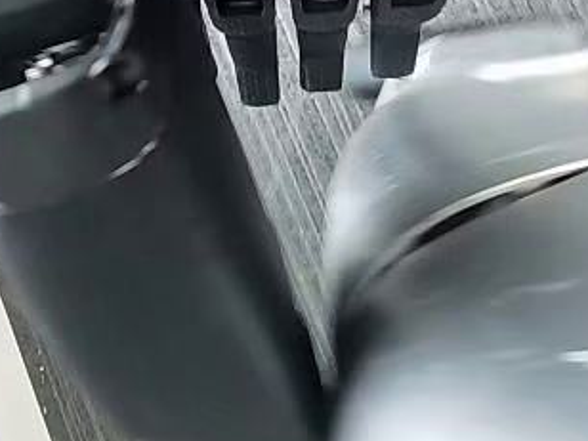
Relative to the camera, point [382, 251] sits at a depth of 11 cm.
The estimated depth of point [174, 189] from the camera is 8 cm.
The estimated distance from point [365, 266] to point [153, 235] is 5 cm.
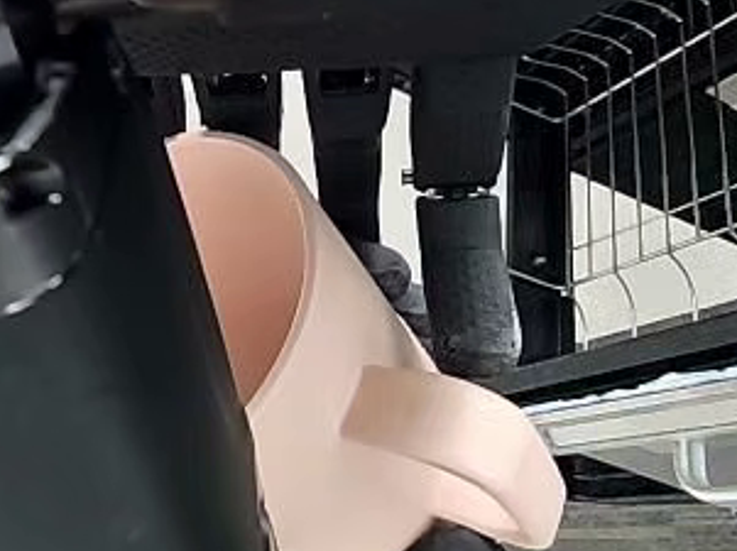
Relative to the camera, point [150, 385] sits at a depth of 8 cm.
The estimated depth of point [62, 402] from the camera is 7 cm.
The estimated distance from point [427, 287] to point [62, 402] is 9 cm.
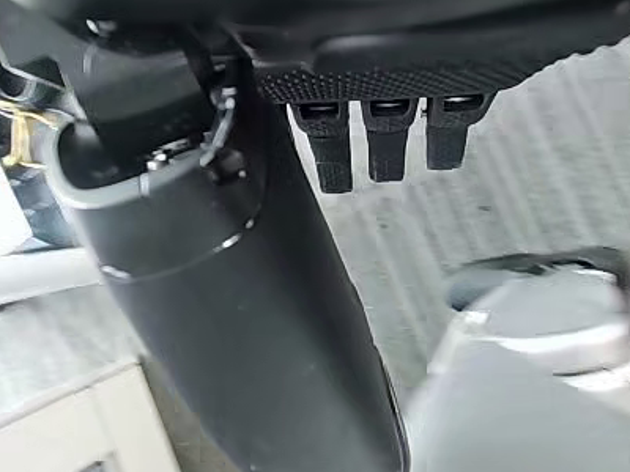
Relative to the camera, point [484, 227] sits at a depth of 60 cm.
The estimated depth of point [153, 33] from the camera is 6 cm.
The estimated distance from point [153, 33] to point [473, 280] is 59 cm.
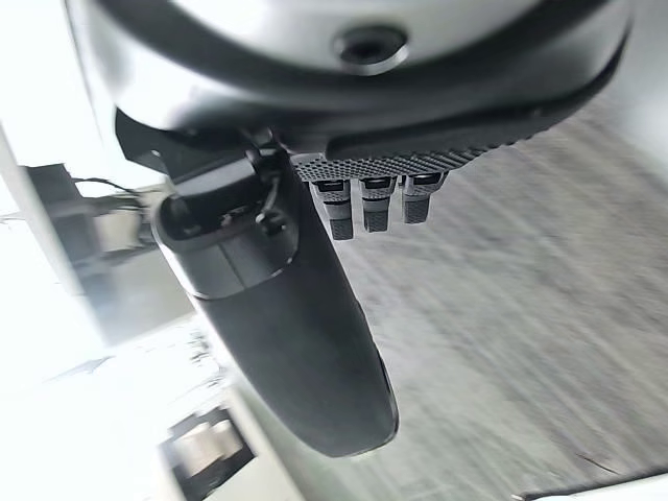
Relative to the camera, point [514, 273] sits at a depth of 62 cm.
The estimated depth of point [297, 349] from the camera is 8 cm.
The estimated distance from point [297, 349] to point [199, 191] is 4 cm.
